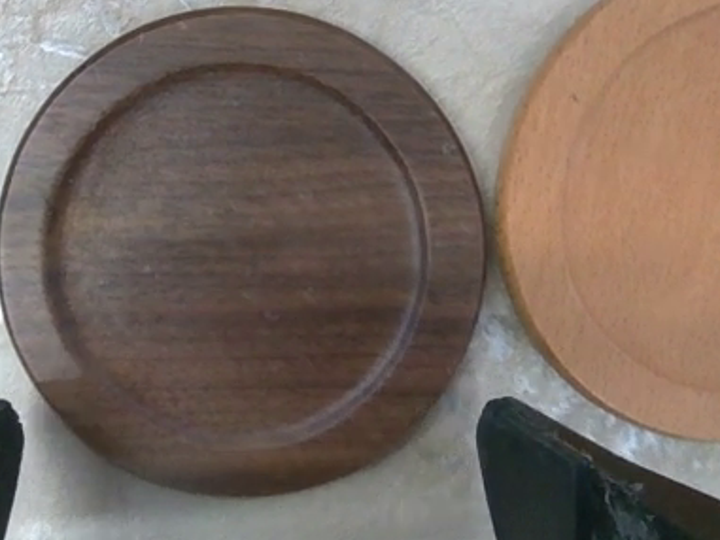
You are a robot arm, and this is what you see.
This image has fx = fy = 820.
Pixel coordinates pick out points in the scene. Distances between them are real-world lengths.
* **straight-line distance the spot at pixel column 480, row 223 to the spot at pixel column 322, row 327:** 3.4 cm.
* **the spot at pixel column 480, row 223 depth value:** 15.1 cm.
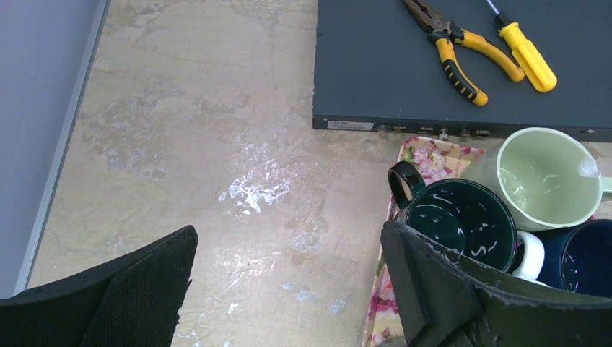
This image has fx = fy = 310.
* **straight-line distance the spot at pixel column 0, row 150 to the spot at pixel column 400, row 310:** 42.2 cm.
* **the spot at pixel column 0, row 150 depth value:** 32.3 cm.
